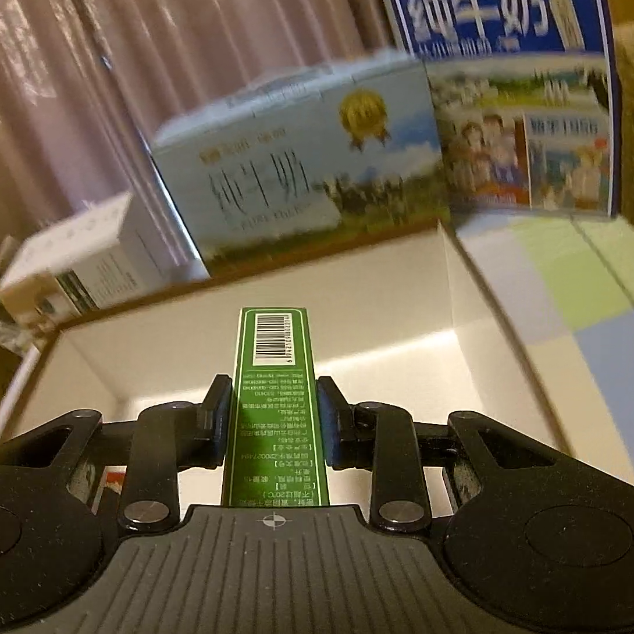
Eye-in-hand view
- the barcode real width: 1.3 centimetres
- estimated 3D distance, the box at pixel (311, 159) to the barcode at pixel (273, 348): 29.9 centimetres
